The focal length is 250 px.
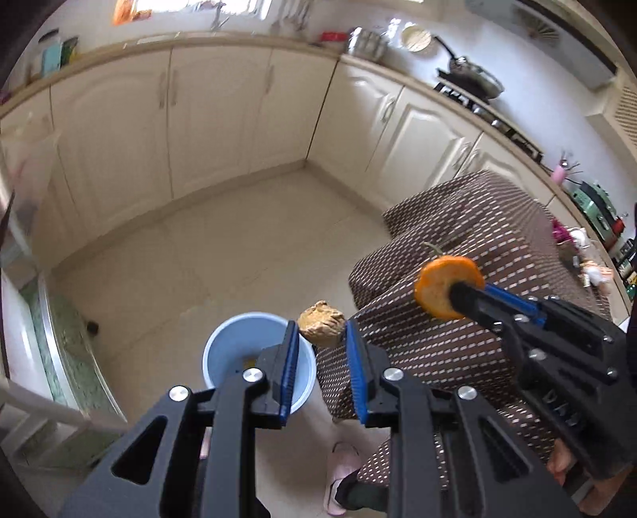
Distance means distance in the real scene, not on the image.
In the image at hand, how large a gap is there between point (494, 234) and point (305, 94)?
1194 millimetres

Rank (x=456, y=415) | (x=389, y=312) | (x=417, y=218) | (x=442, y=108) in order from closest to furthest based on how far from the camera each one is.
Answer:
(x=456, y=415)
(x=389, y=312)
(x=417, y=218)
(x=442, y=108)

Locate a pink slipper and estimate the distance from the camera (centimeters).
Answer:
(339, 474), 49.8 centimeters

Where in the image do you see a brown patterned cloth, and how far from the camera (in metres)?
(478,255), 0.230 metres

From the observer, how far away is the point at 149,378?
1.858 feet

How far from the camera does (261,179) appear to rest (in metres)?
1.300

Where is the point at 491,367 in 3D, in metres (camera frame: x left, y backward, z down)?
(-0.174, -0.189, 0.103)

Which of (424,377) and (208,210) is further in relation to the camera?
(208,210)

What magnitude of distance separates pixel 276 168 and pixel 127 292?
1.024 meters

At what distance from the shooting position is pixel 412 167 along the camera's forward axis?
1.047 m

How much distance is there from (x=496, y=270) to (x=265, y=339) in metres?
0.554

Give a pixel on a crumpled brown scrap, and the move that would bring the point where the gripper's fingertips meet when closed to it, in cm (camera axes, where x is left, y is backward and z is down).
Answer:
(321,324), offset (-0.1, 1.4, -0.7)

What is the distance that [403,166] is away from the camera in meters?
1.073

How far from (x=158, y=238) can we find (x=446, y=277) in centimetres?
108.8

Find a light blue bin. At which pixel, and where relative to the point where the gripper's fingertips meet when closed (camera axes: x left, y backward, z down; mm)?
(239,343), offset (209, -457, 163)

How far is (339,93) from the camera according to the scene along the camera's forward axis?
3.516 feet

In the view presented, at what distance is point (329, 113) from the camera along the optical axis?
3.875 feet

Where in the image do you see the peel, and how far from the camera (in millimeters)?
(438,285), 130 millimeters

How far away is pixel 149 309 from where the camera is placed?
70.0cm

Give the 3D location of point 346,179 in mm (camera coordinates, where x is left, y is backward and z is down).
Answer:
(-149, -1338, -501)

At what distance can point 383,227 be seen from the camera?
4.390 ft

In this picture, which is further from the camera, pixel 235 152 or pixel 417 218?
pixel 235 152
